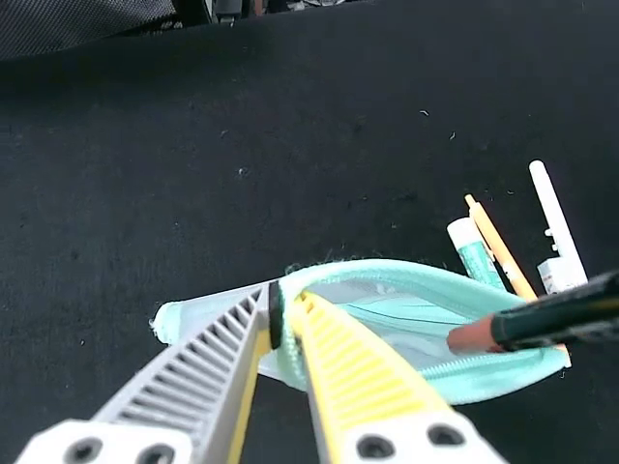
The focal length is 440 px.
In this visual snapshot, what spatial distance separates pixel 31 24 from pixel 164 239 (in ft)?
0.844

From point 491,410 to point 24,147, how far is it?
1.318 feet

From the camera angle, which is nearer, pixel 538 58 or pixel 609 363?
pixel 609 363

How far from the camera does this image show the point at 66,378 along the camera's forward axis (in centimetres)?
29.3

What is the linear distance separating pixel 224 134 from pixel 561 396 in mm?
312

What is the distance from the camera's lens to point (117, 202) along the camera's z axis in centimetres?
34.2

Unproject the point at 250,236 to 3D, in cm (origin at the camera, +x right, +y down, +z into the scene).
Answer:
(-3.7, 0.8, 33.3)

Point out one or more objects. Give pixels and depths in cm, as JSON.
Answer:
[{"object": "white pen", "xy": [552, 217], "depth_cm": 33.9}, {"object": "orange pencil", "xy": [499, 247], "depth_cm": 33.0}, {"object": "green tube", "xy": [473, 253], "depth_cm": 32.4}]

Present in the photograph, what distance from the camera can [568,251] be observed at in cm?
32.3

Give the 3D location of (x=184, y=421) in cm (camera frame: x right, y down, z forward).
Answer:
(-2.1, 3.6, 8.2)

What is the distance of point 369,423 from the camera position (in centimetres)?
7.6

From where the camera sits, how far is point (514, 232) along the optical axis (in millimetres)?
337

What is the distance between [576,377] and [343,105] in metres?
0.266

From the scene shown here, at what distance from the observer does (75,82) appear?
38.4 centimetres

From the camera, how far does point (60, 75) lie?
38.6 cm

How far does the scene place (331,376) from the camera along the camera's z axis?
0.318 ft

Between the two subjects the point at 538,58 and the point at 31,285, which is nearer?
the point at 31,285

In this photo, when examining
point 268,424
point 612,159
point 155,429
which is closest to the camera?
point 155,429
